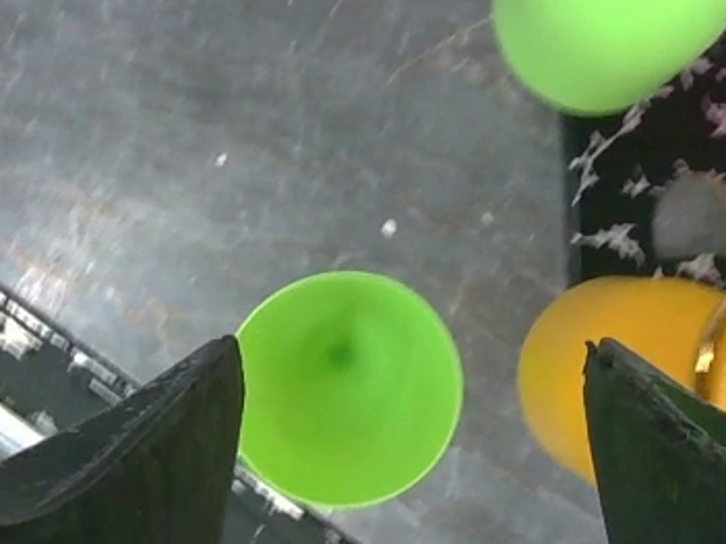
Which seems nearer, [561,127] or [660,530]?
[660,530]

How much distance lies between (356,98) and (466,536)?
0.25 meters

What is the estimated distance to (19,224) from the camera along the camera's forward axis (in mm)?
442

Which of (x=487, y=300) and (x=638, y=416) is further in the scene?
(x=487, y=300)

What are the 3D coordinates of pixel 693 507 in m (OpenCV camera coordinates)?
(0.038, 0.027, 0.089)

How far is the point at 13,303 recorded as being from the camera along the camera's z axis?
0.44 meters

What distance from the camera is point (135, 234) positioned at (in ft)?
1.45

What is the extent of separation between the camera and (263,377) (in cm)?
31.8

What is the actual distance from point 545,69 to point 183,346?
0.25m

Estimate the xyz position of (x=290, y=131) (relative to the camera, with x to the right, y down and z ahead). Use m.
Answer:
(-0.039, -0.077, 0.444)

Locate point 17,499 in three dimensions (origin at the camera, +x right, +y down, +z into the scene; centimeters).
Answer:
(-3.4, 2.2, 8.2)

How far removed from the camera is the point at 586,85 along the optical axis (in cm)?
29.2

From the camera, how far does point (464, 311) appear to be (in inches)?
17.58

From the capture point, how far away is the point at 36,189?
442mm

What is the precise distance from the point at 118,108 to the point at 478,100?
0.20m

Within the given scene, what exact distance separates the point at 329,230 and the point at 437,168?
0.07 meters

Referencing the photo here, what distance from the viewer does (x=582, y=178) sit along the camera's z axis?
16.87 inches

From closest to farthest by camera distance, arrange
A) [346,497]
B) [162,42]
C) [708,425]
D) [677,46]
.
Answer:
[708,425]
[677,46]
[346,497]
[162,42]

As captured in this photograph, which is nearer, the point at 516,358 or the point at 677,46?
the point at 677,46

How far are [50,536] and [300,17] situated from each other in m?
0.40

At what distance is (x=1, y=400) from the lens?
0.44 m

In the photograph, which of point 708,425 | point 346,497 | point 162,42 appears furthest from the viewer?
point 162,42

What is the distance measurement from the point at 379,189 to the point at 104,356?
0.17 m
